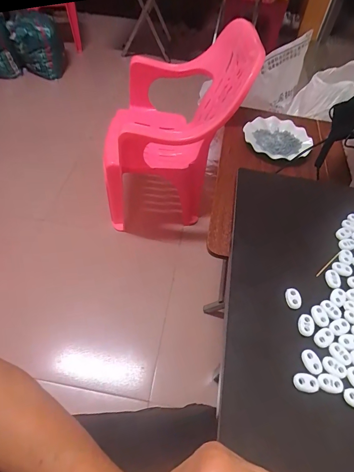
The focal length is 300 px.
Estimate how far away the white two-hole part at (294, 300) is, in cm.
32.5
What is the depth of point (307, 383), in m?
0.274
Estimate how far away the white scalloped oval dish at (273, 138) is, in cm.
84.6
